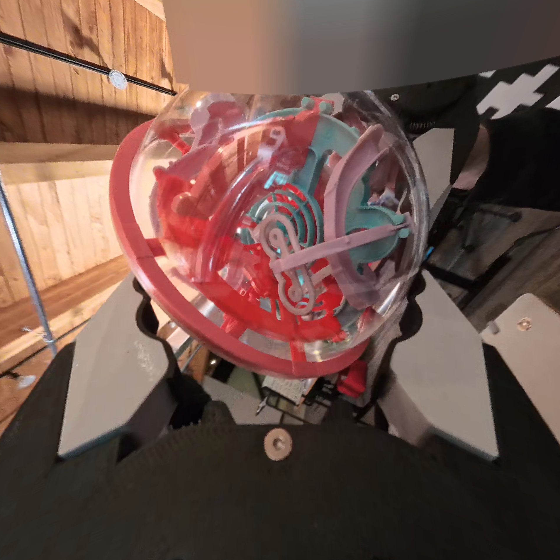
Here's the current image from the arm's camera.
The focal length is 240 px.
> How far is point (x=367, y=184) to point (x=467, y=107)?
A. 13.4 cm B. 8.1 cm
A.
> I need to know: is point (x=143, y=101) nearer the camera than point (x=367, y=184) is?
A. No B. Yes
A.
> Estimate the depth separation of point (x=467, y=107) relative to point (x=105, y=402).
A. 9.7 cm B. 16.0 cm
A.
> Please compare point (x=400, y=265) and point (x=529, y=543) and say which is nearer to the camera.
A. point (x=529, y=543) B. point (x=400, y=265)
A.
